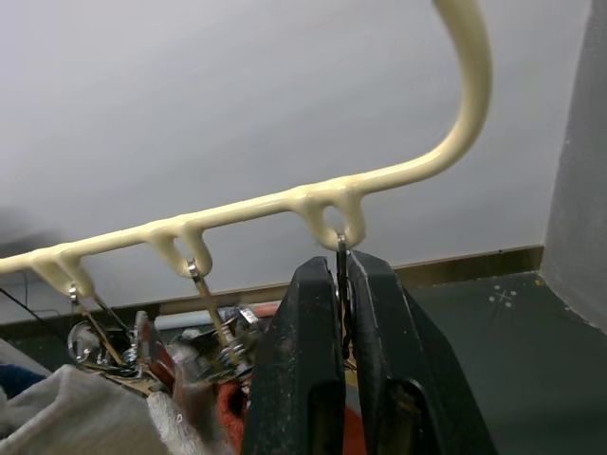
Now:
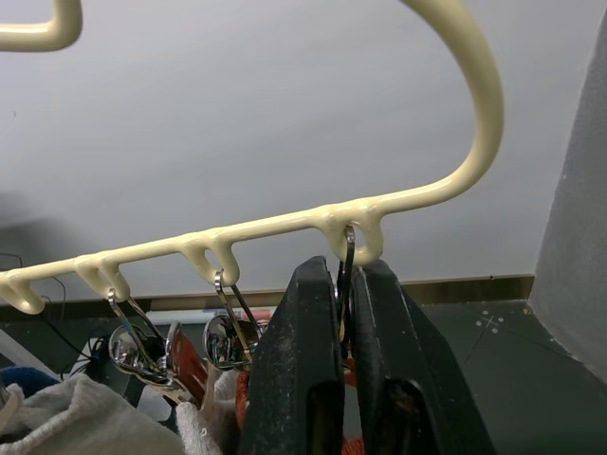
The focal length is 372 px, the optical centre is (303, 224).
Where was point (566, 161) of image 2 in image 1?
[568, 125]
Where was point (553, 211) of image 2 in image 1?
[558, 178]
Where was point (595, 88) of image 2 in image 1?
[594, 45]
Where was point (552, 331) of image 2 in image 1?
[566, 300]
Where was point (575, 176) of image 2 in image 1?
[579, 140]
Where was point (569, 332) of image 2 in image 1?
[584, 299]
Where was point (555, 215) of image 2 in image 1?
[561, 182]
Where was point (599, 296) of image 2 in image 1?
out of view
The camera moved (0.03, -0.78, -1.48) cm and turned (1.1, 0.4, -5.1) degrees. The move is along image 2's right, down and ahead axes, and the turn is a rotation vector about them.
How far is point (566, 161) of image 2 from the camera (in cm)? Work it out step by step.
In image 1: (568, 125)
Lens distortion: small
Corrected for the turn = (568, 125) rotated by (-1.1, -0.4, 5.1) degrees = (570, 157)
Parallax in x = 570 - 566 = 4 px, too small to triangulate
Estimated depth ~ 78.0 cm
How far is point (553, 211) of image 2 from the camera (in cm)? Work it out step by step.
In image 1: (558, 178)
Lens distortion: small
Corrected for the turn = (558, 178) rotated by (-1.1, -0.4, 5.1) degrees = (557, 208)
Parallax in x = 557 - 553 = 4 px, too small to triangulate
Estimated depth ~ 85.2 cm
